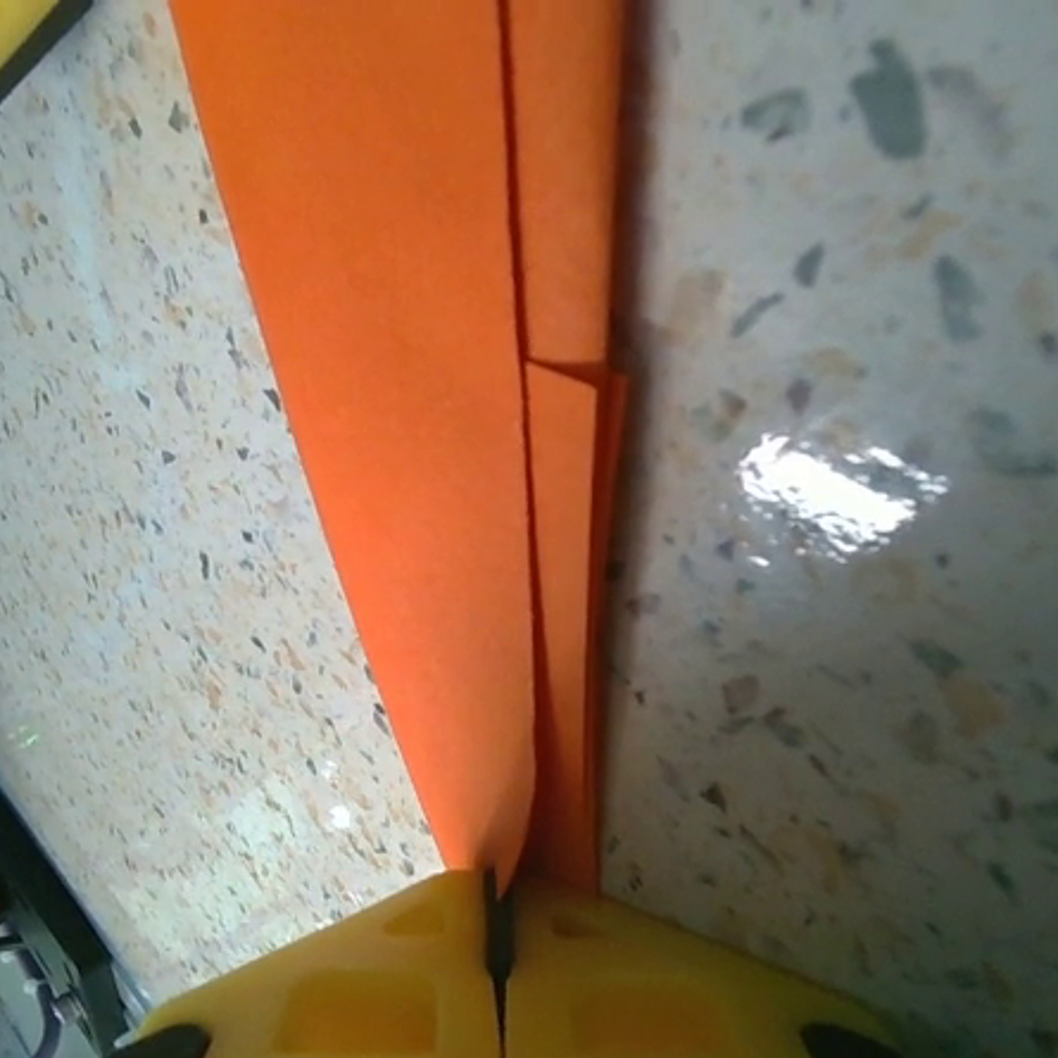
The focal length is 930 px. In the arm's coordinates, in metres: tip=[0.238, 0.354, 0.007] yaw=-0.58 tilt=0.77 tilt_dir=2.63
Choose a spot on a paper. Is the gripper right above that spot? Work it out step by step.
Paper: at (393, 405)
Going straight down, the gripper lands at: (524, 909)
Error right in the picture ≈ -0.010 m
Error up in the picture ≈ 0.052 m
Picture right, in the arm's axes = (cos(yaw), sin(yaw)) = (cos(-0.58), sin(-0.58)) = (0.836, -0.548)
Picture up, in the arm's axes = (-sin(yaw), cos(yaw)) = (0.548, 0.836)
Move = error right × picture right + error up × picture up = -0.010 × (0.836, -0.548) + 0.052 × (0.548, 0.836) = (0.020, 0.049) m
Target = tip + move = (0.238, 0.354) + (0.020, 0.049) = (0.258, 0.403) m
Length of the move = √(0.020² + 0.049²) = 0.053 m
Lined up (within 0.02 m)? 0.053 ≥ 0.02, so no
